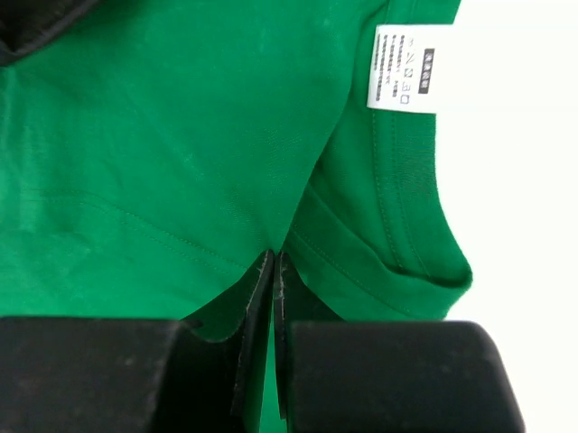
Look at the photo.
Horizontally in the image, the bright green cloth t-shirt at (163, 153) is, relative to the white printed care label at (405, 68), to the left.
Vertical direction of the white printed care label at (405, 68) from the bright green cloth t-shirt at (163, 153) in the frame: up
